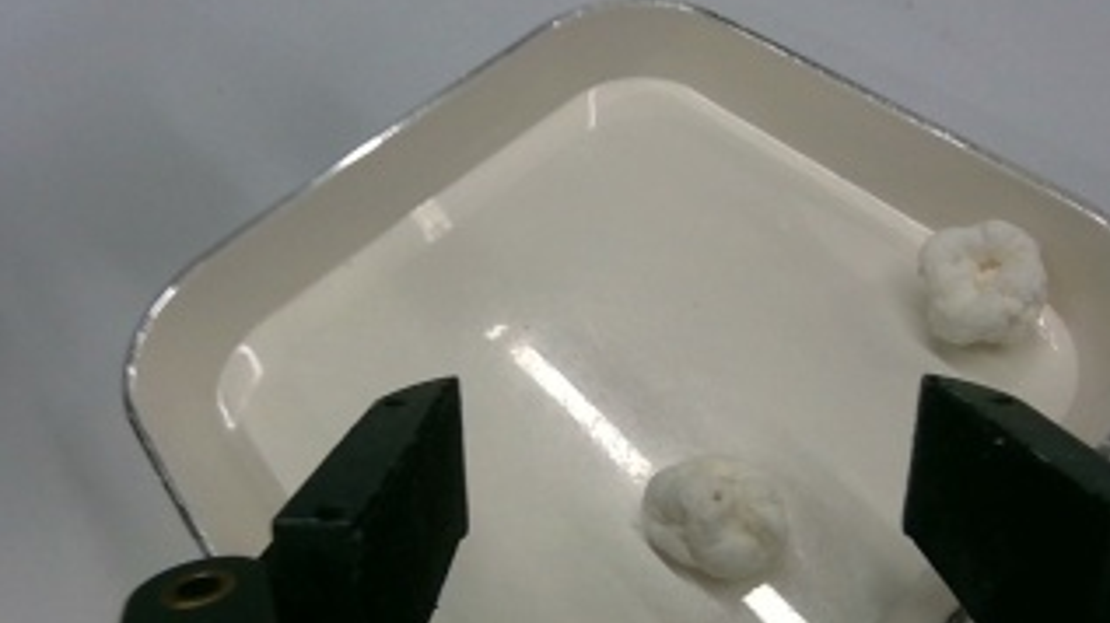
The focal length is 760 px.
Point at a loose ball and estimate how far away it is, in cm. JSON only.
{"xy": [719, 516], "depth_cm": 11.7}
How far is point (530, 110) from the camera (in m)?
0.188
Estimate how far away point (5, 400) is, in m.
0.174
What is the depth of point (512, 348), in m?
0.156
